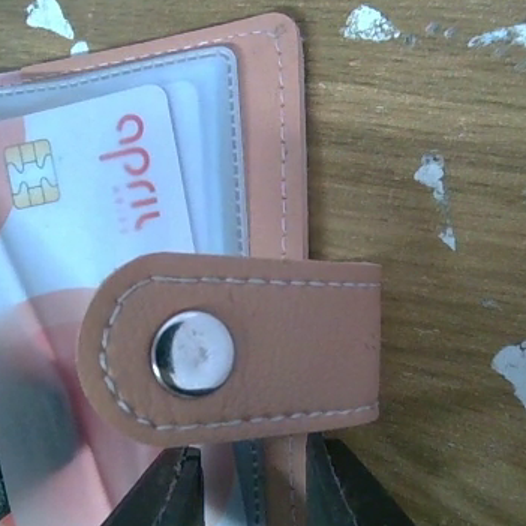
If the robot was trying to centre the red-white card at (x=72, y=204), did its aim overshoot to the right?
yes
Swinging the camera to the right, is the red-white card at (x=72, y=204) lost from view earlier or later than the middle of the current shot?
earlier
